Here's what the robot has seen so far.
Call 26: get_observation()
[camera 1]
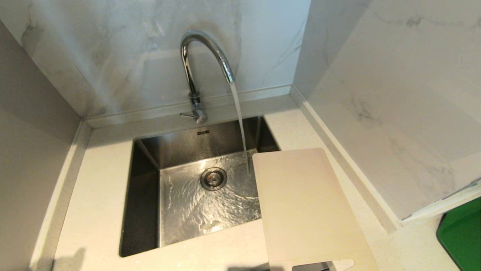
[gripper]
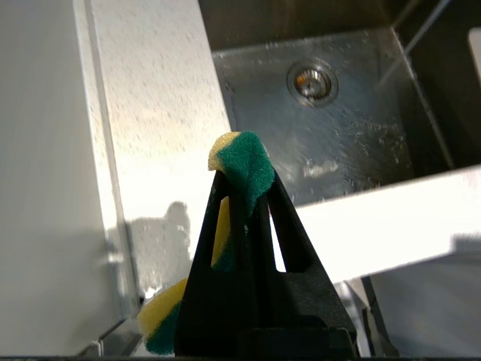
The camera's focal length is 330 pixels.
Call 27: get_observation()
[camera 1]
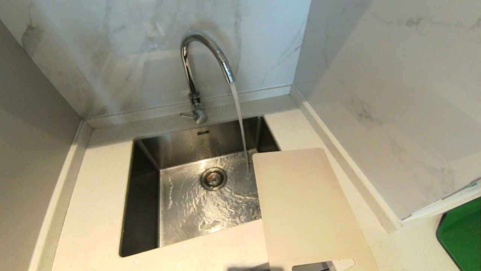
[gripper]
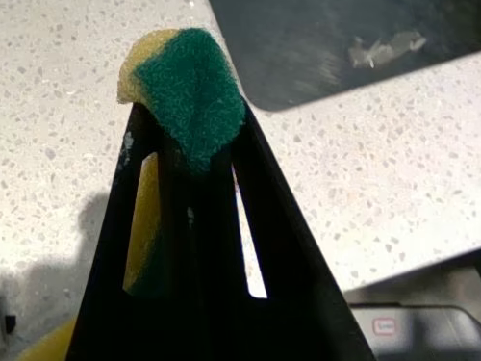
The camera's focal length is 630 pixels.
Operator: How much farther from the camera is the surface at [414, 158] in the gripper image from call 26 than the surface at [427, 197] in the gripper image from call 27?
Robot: 37.7 cm
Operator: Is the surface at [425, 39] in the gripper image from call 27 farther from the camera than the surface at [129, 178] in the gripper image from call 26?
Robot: Yes
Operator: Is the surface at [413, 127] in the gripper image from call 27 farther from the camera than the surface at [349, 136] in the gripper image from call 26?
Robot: No
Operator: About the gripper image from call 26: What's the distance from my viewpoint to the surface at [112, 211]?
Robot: 35.4 cm
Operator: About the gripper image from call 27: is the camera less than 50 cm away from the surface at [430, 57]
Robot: No
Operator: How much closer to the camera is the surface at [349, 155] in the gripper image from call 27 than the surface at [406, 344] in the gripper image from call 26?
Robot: 73.0 cm
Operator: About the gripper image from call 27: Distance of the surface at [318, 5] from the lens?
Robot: 64.0 cm
